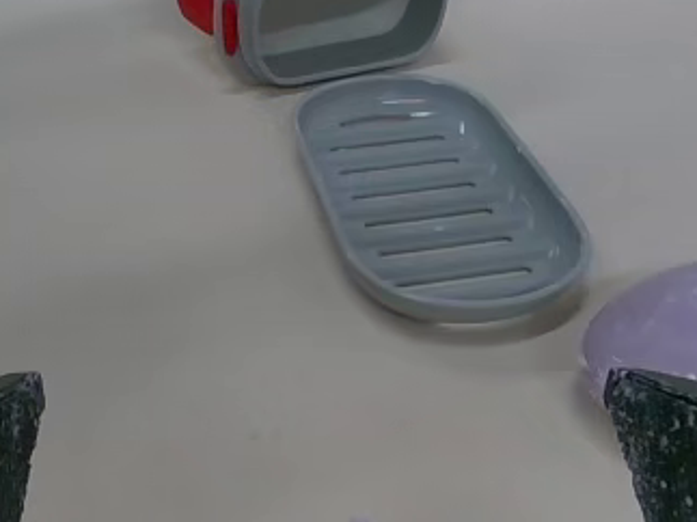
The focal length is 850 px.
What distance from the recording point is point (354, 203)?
0.705ft

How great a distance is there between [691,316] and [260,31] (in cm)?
14.9

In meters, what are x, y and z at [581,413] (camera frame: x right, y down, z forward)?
(0.044, 0.029, 0.166)

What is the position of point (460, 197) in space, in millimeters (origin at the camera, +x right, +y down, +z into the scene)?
(28, -16, 220)

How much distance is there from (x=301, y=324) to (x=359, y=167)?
63 mm

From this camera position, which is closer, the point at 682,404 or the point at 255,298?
the point at 682,404

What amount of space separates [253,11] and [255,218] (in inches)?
2.80

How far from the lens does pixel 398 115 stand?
0.25m

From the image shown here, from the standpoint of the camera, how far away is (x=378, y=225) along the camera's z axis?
20.7 centimetres

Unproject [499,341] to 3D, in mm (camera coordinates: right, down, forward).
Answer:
(31, 17, 182)

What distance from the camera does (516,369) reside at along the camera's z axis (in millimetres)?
176

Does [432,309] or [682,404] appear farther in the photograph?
[432,309]

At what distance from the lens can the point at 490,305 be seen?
7.23 inches

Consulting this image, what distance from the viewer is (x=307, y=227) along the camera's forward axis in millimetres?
211

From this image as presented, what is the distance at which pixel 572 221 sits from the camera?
7.95 inches

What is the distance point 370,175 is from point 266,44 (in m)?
0.07

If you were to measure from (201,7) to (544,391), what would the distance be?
16.3cm

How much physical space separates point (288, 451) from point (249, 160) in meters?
0.10

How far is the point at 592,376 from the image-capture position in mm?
171

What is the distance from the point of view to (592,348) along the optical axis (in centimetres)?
17.2
